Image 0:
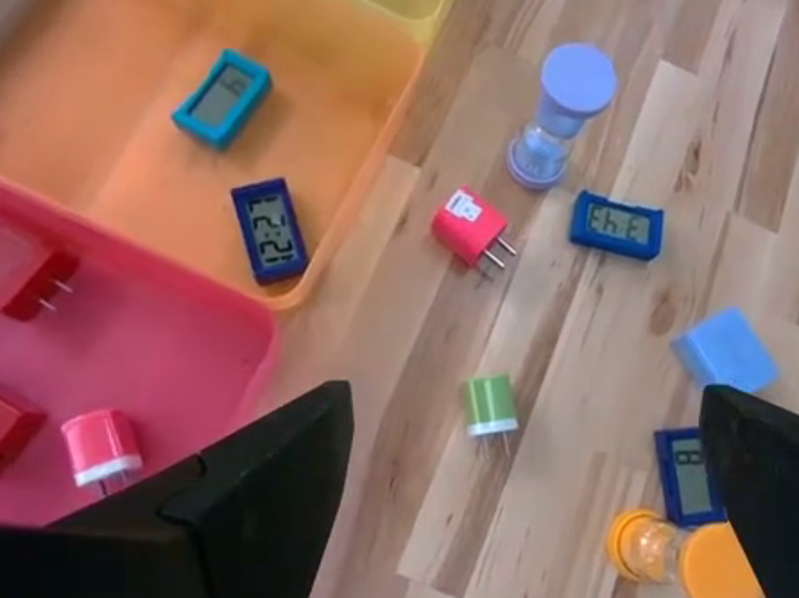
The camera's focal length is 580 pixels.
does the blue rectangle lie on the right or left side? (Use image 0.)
left

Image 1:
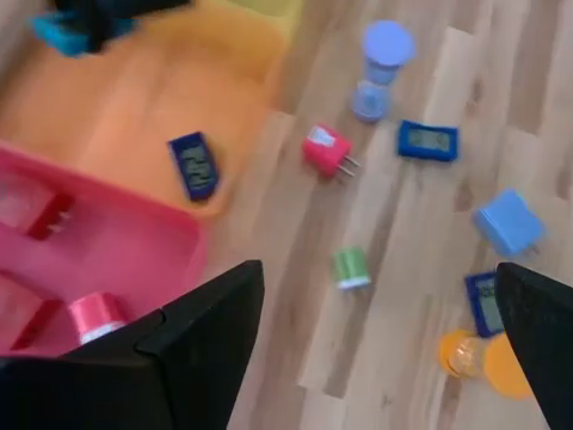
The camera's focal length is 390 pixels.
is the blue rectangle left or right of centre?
right

